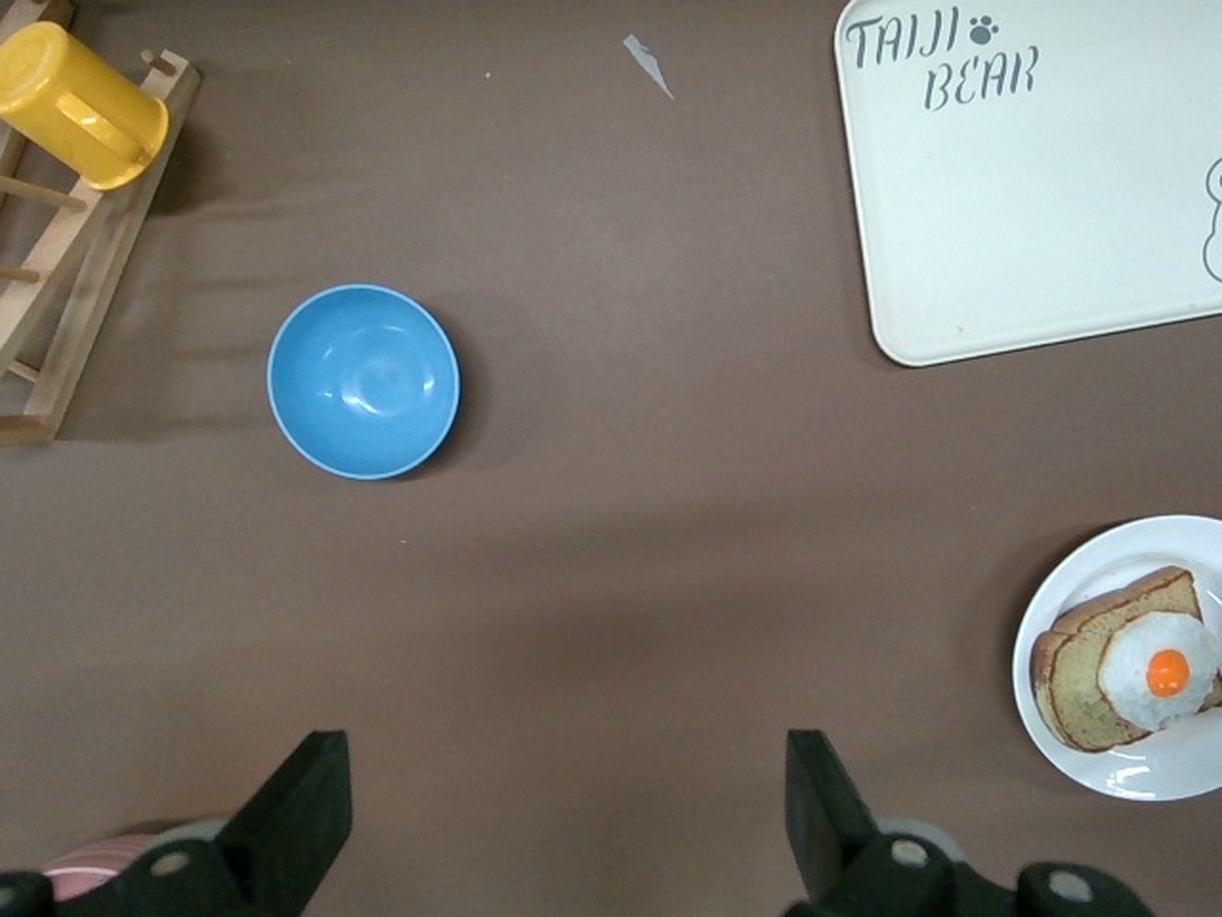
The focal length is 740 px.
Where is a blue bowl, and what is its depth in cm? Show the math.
Location: (363, 379)
Edges: (363, 285), (363, 478)
Apparent size = 478 - 285 = 193 px
Real size ≈ 13.6 cm
Depth = focal length * real size / apparent size = 740 * 13.6 / 193 = 52.1 cm
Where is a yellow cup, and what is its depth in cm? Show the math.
Location: (77, 106)
Edges: (44, 148), (106, 63)
Apparent size = sqrt((106 - 44)^2 + (148 - 63)^2) = 105 px
Real size ≈ 6.6 cm
Depth = focal length * real size / apparent size = 740 * 6.6 / 105 = 46.5 cm
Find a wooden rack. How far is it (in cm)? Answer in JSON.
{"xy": [77, 228], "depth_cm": 50.2}
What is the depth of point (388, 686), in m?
0.588
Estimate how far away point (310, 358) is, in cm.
52.8
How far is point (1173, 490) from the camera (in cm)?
55.0
